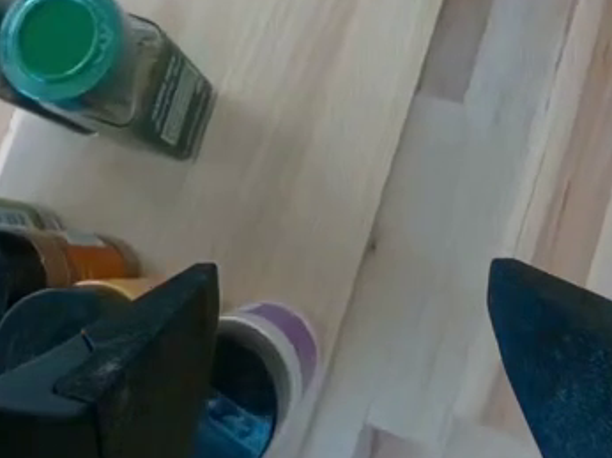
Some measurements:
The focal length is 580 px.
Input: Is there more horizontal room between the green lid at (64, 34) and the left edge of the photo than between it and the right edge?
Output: no
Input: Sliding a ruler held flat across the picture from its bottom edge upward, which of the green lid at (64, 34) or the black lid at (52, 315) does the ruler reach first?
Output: the black lid
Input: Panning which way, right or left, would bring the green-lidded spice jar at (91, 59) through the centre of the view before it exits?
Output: left
